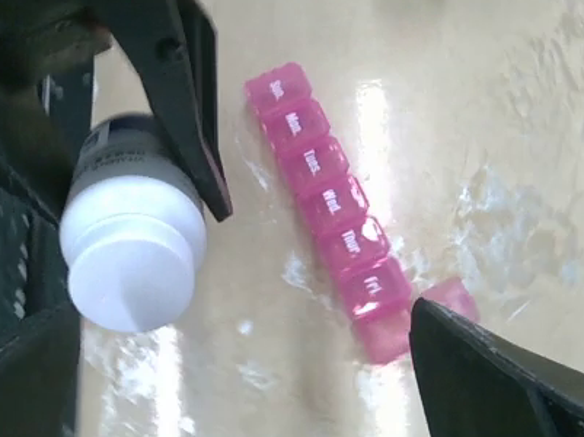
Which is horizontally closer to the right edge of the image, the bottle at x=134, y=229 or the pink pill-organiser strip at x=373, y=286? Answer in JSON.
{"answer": "the pink pill-organiser strip"}
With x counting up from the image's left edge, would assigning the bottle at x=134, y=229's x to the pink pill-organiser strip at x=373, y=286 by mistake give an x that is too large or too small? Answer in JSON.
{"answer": "too small"}
